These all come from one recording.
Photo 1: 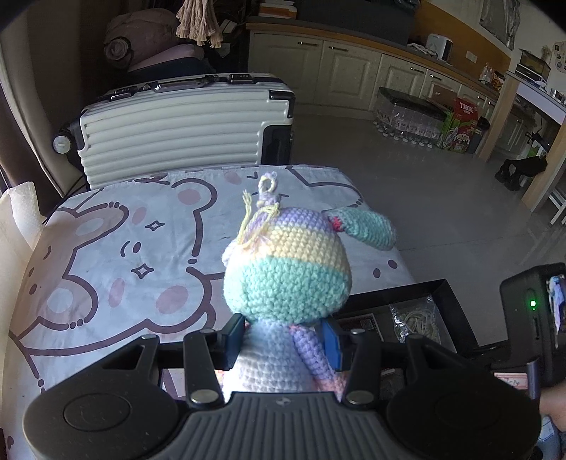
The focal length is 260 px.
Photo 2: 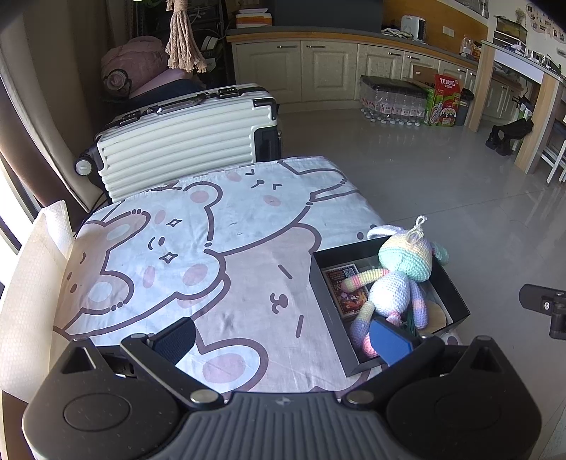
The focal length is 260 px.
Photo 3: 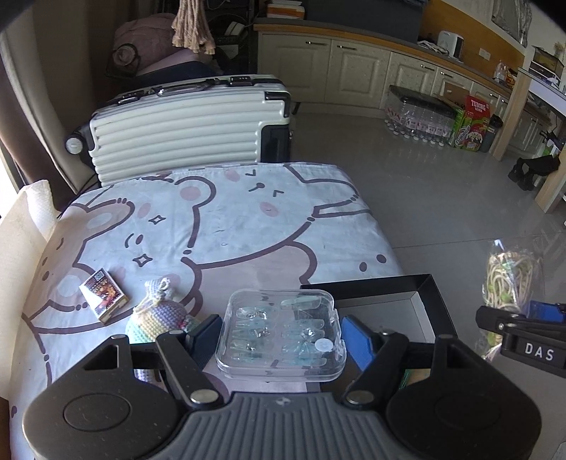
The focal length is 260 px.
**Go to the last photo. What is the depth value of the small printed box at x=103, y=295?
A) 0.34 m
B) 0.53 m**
A

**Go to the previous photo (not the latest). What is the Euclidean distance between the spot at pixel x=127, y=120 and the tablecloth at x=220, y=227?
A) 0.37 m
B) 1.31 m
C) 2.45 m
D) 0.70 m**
A

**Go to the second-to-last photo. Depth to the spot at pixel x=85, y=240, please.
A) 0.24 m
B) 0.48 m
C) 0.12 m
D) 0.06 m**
B

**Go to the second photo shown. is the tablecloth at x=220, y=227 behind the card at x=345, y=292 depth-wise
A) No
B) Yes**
B

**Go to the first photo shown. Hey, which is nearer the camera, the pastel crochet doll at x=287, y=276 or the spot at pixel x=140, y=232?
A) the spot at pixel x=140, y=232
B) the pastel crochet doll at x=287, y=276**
B

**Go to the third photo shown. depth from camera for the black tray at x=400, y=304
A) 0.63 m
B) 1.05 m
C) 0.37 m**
C

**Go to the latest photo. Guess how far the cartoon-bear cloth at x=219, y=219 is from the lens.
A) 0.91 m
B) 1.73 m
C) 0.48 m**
C

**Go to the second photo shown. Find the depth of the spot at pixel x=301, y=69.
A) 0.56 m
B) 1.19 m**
B

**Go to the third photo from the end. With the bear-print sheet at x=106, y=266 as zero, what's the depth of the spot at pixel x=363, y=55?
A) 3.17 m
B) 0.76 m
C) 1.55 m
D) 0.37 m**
B

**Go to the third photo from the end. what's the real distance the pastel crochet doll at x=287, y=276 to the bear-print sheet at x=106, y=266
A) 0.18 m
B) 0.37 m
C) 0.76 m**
B

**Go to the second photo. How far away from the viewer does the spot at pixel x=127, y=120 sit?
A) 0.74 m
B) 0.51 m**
B

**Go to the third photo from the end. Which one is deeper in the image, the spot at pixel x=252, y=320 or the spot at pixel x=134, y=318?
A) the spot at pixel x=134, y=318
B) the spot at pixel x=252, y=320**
A

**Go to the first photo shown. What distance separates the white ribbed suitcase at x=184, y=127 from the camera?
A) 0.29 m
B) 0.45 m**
B

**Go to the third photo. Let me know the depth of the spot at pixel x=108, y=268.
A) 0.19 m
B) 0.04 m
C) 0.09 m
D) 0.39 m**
D

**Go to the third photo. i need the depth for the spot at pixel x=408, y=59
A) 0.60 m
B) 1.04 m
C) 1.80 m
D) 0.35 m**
B

